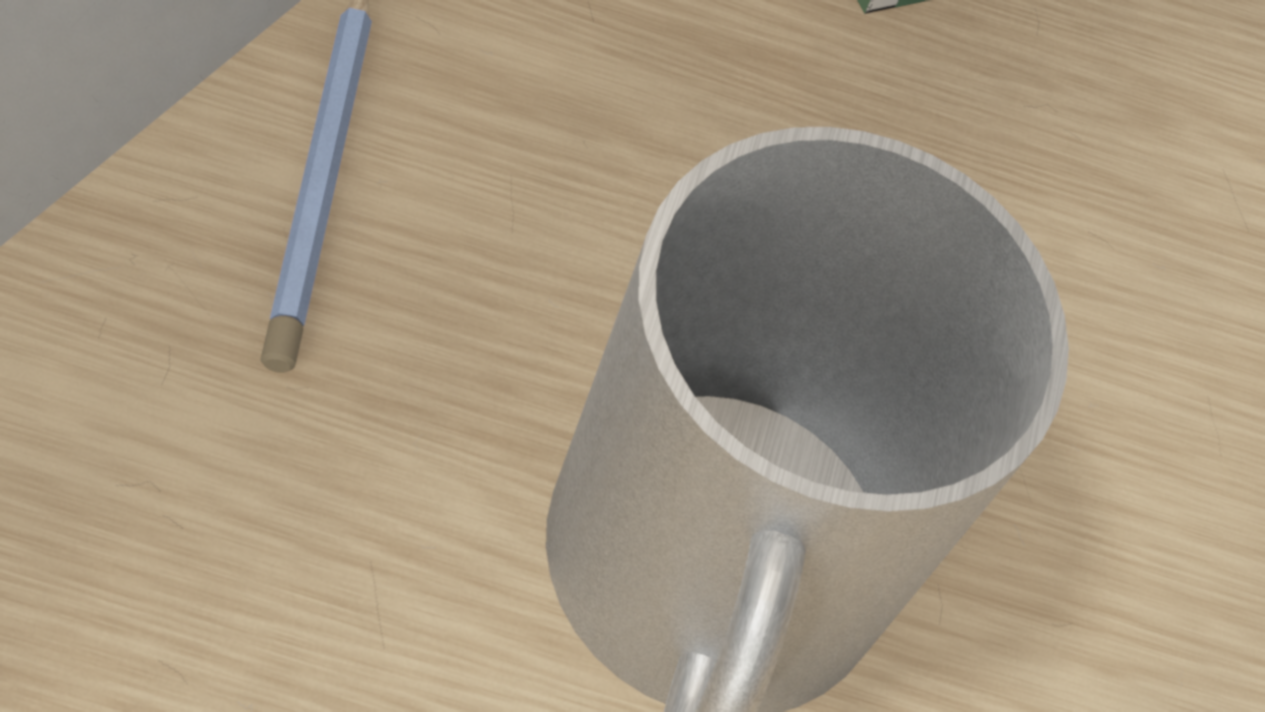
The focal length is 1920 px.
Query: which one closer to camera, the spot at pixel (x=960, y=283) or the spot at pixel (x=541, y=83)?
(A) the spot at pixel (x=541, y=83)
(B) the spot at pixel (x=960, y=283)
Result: (B) the spot at pixel (x=960, y=283)
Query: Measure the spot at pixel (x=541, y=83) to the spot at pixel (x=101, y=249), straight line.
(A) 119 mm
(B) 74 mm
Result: (A) 119 mm
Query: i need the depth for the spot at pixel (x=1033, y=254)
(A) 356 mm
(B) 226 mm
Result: (A) 356 mm
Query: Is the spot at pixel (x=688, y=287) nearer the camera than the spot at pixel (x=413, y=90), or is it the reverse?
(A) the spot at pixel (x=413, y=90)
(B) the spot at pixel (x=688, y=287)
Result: (B) the spot at pixel (x=688, y=287)
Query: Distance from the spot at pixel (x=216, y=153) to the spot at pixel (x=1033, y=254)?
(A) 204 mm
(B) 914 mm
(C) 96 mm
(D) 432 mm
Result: (A) 204 mm
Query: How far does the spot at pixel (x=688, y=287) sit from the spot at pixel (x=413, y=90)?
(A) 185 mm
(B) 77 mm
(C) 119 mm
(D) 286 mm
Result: (C) 119 mm
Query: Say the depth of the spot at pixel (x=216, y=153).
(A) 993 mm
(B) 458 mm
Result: (B) 458 mm
